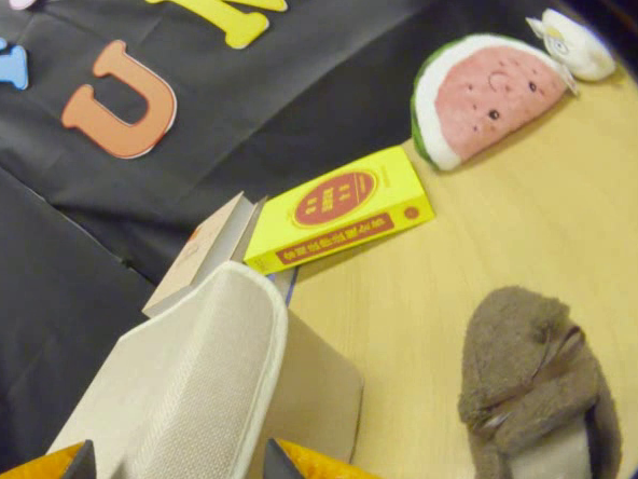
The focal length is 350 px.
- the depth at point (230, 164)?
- The camera is separated from point (230, 164) by 0.791 m.
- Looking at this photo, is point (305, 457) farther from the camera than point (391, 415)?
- no
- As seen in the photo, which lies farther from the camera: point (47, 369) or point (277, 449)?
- Of point (47, 369) and point (277, 449), the one with the larger depth is point (47, 369).
